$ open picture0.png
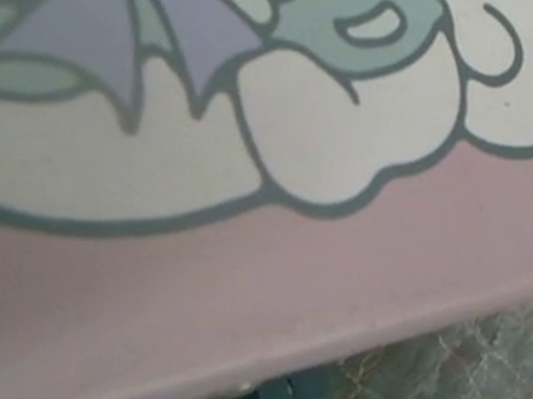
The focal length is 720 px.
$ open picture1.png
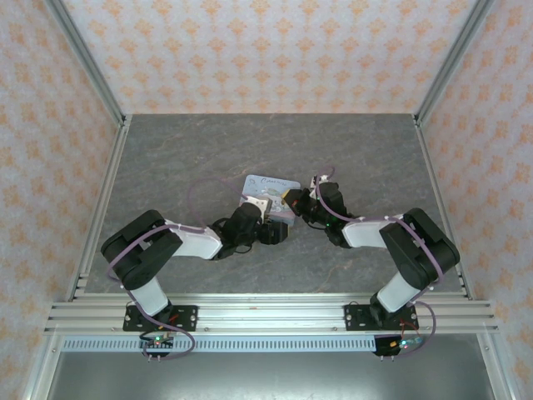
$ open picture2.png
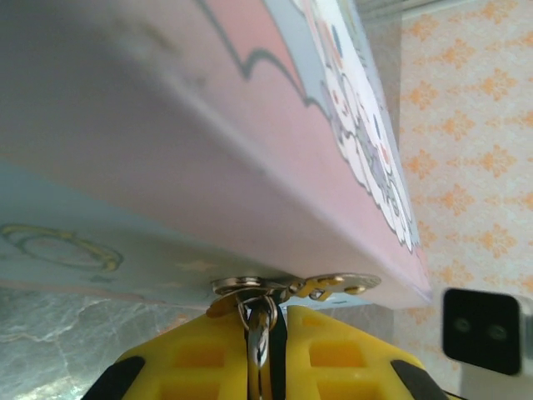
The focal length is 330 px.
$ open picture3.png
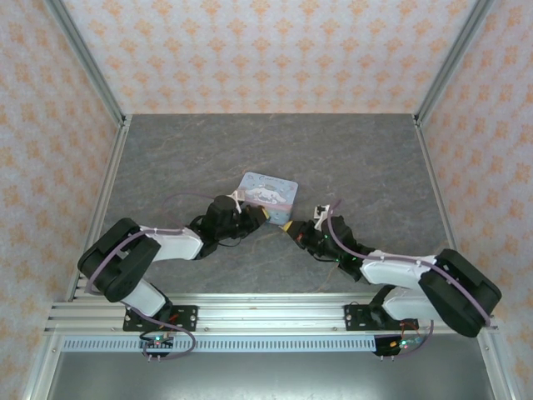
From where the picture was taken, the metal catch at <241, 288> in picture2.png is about seven centimetres away.
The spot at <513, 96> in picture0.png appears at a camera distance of six centimetres.
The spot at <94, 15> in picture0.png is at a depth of four centimetres.
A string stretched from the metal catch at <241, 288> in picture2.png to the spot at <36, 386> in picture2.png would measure nine centimetres.
